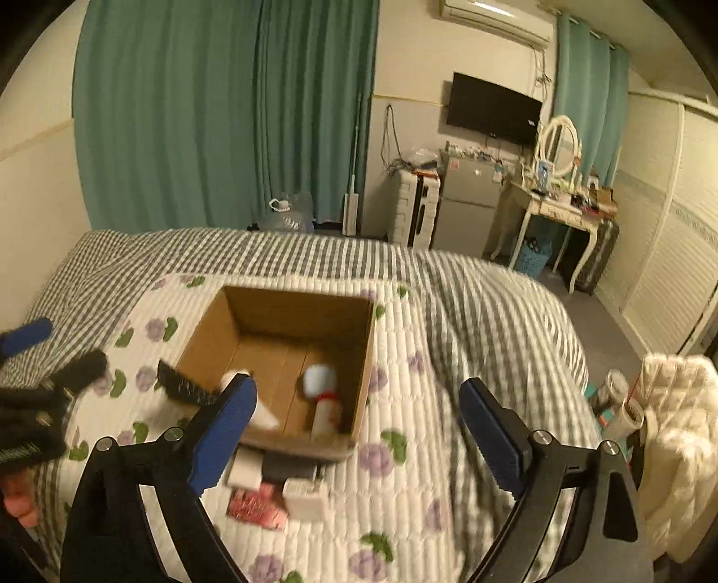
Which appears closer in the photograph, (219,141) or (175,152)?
(175,152)

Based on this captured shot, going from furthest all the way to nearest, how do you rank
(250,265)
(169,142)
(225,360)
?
(169,142) > (250,265) > (225,360)

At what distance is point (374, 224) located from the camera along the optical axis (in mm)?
2294

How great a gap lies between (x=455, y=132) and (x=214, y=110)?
1690 millimetres

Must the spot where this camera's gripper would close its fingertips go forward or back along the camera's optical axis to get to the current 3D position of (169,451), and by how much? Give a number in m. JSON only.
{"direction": "back", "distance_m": 0.069}

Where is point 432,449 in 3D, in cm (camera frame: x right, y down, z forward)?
(9.2, 18.5, 30.2)

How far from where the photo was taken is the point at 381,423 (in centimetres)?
33.9

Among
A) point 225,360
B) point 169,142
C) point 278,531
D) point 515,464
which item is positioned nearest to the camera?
point 515,464

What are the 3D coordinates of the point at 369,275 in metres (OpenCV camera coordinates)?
(0.022, -0.052, 0.556)

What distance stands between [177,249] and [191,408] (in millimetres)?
492

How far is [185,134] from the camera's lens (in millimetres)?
1071

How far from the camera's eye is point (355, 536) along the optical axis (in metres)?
0.23

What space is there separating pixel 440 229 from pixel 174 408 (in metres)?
1.83

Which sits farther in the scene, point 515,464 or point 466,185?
point 466,185

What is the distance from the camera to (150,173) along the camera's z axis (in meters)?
0.95

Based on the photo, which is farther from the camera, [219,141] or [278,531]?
[219,141]

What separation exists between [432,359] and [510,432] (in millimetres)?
352

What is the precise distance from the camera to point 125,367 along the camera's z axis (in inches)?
12.80

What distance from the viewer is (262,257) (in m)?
0.58

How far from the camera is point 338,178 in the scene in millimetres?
2110

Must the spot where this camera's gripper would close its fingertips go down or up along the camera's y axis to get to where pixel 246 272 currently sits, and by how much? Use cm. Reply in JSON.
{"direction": "up", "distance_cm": 9.6}

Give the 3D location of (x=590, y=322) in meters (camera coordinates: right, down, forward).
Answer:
(1.789, 0.163, 1.578)

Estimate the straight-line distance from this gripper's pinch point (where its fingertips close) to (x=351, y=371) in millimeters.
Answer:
277

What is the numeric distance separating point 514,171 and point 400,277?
1909 millimetres

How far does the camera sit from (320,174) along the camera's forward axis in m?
2.07

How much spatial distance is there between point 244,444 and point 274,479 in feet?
0.20

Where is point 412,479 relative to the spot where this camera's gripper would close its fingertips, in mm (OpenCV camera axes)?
(63, 178, 149)
